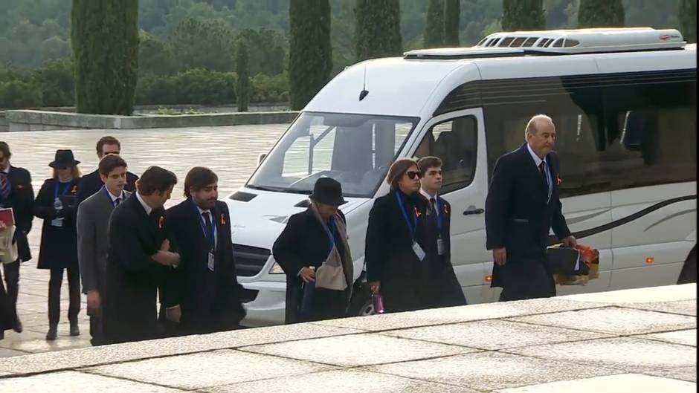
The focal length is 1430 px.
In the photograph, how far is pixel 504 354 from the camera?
7004 mm

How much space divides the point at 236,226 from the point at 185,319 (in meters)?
2.39

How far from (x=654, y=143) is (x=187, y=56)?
206 ft

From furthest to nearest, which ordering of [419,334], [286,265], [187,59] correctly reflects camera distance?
[187,59] > [286,265] > [419,334]

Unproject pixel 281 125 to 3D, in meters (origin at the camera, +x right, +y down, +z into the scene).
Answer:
(-1.81, -1.90, 37.97)

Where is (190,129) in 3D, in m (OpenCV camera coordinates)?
(-3.89, -1.64, 34.97)

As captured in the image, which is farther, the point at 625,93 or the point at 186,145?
the point at 186,145

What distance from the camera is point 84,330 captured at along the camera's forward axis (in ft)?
37.2

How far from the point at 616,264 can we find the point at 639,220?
43 cm

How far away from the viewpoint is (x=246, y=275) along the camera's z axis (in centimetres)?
1030

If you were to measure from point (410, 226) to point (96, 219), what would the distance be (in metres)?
2.06

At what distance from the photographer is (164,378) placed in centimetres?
637

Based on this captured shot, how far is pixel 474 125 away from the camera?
439 inches

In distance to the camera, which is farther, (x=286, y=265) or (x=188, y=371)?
(x=286, y=265)

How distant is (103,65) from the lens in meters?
36.5

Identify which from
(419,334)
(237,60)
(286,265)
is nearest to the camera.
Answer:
(419,334)

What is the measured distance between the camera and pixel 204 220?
846 cm

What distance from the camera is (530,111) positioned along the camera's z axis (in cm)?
1155

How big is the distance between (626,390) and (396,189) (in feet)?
10.9

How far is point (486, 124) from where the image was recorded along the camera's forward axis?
11195mm

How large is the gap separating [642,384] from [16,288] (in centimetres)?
620

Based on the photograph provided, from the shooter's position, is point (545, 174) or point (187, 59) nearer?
point (545, 174)

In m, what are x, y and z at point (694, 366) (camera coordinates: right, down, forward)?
(1.61, 0.79, 6.65)
